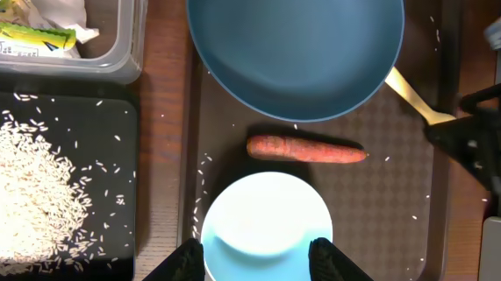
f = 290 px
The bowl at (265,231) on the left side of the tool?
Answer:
No.
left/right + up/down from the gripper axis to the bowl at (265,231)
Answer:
To center the bowl at (265,231) on the tool axis, the gripper moves 12 mm to the right and 132 mm down.
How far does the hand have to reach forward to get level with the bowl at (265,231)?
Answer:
Projected onto the approach axis, the distance from the fingertips to the bowl at (265,231) comes to 159 mm.
